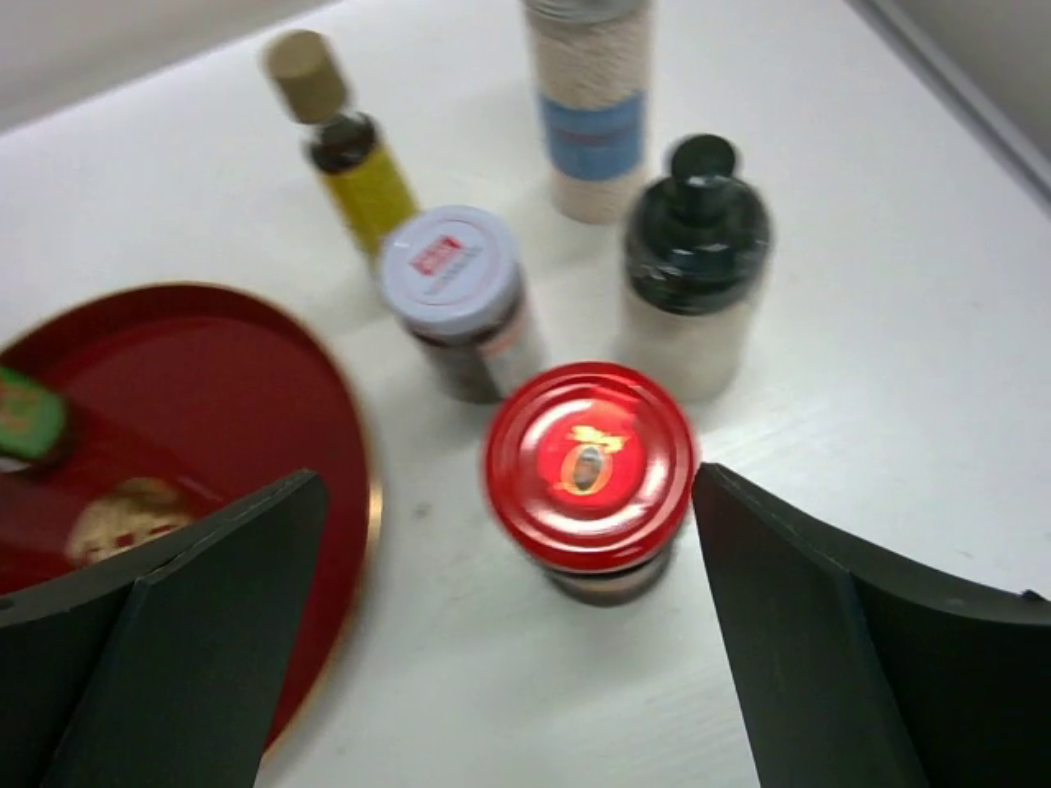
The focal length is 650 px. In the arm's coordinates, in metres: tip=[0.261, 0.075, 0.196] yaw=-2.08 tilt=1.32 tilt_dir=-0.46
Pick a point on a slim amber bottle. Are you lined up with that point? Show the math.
Slim amber bottle: at (348, 151)
Going straight down, the gripper lands at: (541, 532)
Gap right in the picture ≈ -0.089 m
Gap up in the picture ≈ 0.184 m
Picture right, in the arm's axes = (cos(yaw), sin(yaw)) = (cos(-2.08), sin(-2.08)) = (-0.487, -0.873)
Picture up, in the arm's axes = (-sin(yaw), cos(yaw)) = (0.873, -0.487)
Move = gap right × picture right + gap up × picture up = -0.089 × (-0.487, -0.873) + 0.184 × (0.873, -0.487) = (0.204, -0.012) m
Goal = tip + move = (0.261, 0.075) + (0.204, -0.012) = (0.465, 0.063) m
Length of the move = √(0.204² + (-0.012)²) = 0.204 m
Lined up (within 0.02 m)? 0.204 ≥ 0.02, so no
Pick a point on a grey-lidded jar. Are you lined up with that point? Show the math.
Grey-lidded jar: at (593, 45)
Going straight down, the gripper lands at: (541, 532)
Gap right in the picture ≈ 0.027 m
Gap up in the picture ≈ 0.211 m
Picture right, in the arm's axes = (cos(yaw), sin(yaw)) = (cos(-2.08), sin(-2.08)) = (-0.487, -0.873)
Picture up, in the arm's axes = (-sin(yaw), cos(yaw)) = (0.873, -0.487)
Move = gap right × picture right + gap up × picture up = 0.027 × (-0.487, -0.873) + 0.211 × (0.873, -0.487) = (0.171, -0.126) m
Goal = tip + move = (0.261, 0.075) + (0.171, -0.126) = (0.432, -0.051) m
Length of the move = √(0.171² + (-0.126)²) = 0.212 m
Lined up (within 0.02 m)? 0.212 ≥ 0.02, so no
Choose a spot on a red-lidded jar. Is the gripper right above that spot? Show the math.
Red-lidded jar: at (588, 447)
Going straight down, the gripper lands at: (541, 532)
Gap right in the picture ≈ 0.015 m
Gap up in the picture ≈ 0.024 m
Picture right, in the arm's axes = (cos(yaw), sin(yaw)) = (cos(-2.08), sin(-2.08)) = (-0.487, -0.873)
Picture up, in the arm's axes = (-sin(yaw), cos(yaw)) = (0.873, -0.487)
Move = gap right × picture right + gap up × picture up = 0.015 × (-0.487, -0.873) + 0.024 × (0.873, -0.487) = (0.014, -0.025) m
Goal = tip + move = (0.261, 0.075) + (0.014, -0.025) = (0.275, 0.050) m
Length of the move = √(0.014² + (-0.025)²) = 0.029 m
Lined up (within 0.02 m)? 0.029 ≥ 0.02, so no
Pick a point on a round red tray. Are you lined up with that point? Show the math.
Round red tray: at (199, 389)
Going straight down, the gripper lands at: (541, 532)
Gap right in the picture ≈ -0.224 m
Gap up in the picture ≈ 0.125 m
Picture right, in the arm's axes = (cos(yaw), sin(yaw)) = (cos(-2.08), sin(-2.08)) = (-0.487, -0.873)
Picture up, in the arm's axes = (-sin(yaw), cos(yaw)) = (0.873, -0.487)
Move = gap right × picture right + gap up × picture up = -0.224 × (-0.487, -0.873) + 0.125 × (0.873, -0.487) = (0.218, 0.135) m
Goal = tip + move = (0.261, 0.075) + (0.218, 0.135) = (0.479, 0.210) m
Length of the move = √(0.218² + 0.135²) = 0.256 m
Lined up (within 0.02 m)? 0.256 ≥ 0.02, so no
